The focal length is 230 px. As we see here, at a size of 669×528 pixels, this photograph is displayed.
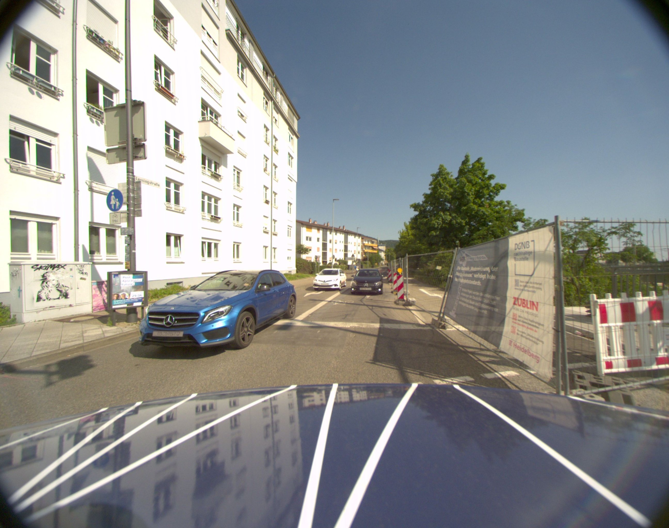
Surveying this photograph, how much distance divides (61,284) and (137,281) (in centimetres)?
246

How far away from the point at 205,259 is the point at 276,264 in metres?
8.24

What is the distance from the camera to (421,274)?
28.6 metres

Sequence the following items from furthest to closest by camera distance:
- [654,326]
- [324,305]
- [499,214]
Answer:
[499,214] > [324,305] > [654,326]

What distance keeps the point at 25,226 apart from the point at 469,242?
22.9 metres

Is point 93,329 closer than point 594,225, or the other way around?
point 93,329

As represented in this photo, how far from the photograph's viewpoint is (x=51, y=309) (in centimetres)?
617

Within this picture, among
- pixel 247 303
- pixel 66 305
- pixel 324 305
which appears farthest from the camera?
pixel 324 305

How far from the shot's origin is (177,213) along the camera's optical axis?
12.8 metres

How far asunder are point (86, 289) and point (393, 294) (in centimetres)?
1270

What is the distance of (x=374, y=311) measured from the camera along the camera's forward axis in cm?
902

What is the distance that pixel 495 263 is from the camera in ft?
12.7

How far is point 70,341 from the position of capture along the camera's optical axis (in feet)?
16.8

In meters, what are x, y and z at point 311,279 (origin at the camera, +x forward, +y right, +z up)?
(26.53, -2.77, -1.40)

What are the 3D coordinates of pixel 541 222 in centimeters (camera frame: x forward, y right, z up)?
(1366, 1196, 257)

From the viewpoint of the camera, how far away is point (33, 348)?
4.67m

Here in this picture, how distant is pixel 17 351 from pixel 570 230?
19.3 m

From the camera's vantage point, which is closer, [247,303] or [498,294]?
[498,294]

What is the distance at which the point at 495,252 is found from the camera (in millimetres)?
3816

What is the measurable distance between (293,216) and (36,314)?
79.3 ft

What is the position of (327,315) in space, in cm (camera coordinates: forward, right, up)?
(801, -30, -168)

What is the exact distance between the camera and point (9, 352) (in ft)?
14.6
